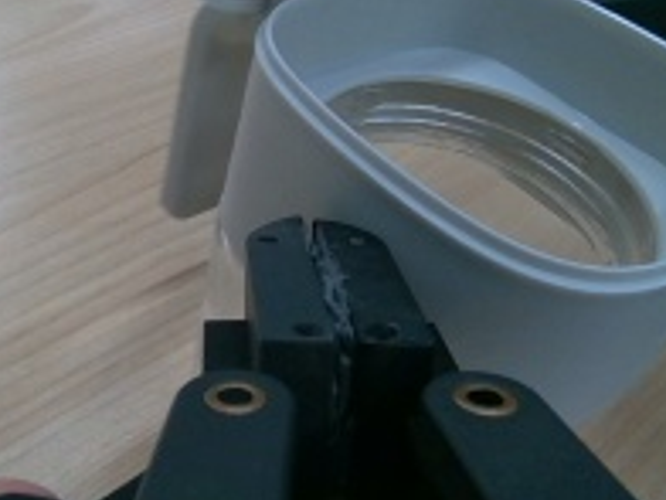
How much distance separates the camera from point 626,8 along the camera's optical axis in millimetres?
151

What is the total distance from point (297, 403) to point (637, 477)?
0.15m

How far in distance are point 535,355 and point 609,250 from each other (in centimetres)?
5.5

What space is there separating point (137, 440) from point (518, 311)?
11.1 centimetres

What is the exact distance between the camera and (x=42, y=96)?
0.26 meters

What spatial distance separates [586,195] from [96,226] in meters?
0.14

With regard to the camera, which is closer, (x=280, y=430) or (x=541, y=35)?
(x=280, y=430)

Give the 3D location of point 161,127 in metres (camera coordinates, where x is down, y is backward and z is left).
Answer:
(-0.044, -0.261, 0.062)

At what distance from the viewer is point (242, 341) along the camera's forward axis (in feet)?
0.30

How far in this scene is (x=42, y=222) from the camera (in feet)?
0.70

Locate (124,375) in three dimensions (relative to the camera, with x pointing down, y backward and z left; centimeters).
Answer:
(3.2, -18.4, 5.4)

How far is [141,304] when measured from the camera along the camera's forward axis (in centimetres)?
20.1

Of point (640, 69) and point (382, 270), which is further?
point (640, 69)

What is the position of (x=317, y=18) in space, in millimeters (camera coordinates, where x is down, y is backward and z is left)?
(-41, -134, 3)

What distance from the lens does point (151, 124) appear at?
10.27 inches

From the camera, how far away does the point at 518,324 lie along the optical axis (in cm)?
9.6

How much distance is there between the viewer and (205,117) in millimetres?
170

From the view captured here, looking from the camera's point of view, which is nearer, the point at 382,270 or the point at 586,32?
the point at 382,270

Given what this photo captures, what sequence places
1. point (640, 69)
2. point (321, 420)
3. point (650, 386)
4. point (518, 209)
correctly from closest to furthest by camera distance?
point (321, 420), point (640, 69), point (650, 386), point (518, 209)

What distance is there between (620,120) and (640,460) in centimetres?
10.4

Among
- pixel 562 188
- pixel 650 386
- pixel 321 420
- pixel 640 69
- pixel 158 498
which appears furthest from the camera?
pixel 650 386

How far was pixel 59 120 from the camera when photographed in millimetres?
250

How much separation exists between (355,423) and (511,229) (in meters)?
0.19
